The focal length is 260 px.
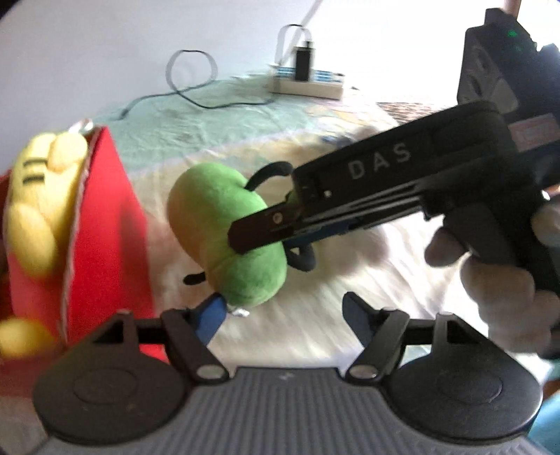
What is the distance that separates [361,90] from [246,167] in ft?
1.913

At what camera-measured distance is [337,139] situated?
347 millimetres

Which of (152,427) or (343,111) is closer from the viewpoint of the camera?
(152,427)

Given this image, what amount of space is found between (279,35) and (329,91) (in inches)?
8.56

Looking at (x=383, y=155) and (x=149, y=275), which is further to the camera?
(x=149, y=275)

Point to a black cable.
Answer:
[201,105]

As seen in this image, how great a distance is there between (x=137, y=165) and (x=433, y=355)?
409mm

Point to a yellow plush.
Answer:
(38, 203)

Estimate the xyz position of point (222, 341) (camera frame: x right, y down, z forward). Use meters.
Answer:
(-0.056, 0.092, 0.203)

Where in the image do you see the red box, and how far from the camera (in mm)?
[108,245], 150 mm

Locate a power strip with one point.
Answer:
[308,87]

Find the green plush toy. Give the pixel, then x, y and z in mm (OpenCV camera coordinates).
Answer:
(217, 224), at (-42, -5, 149)

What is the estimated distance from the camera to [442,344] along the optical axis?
0.219ft

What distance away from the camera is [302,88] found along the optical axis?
1.499 feet

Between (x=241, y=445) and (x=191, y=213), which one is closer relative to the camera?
(x=241, y=445)

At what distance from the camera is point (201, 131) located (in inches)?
15.14

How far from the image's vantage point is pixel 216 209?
0.154m

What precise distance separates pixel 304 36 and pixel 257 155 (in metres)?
0.419

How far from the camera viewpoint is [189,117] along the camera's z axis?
414 mm

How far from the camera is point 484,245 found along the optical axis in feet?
0.290

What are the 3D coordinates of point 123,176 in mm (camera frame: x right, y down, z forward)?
(-160, -55, 212)

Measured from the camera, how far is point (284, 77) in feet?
1.488
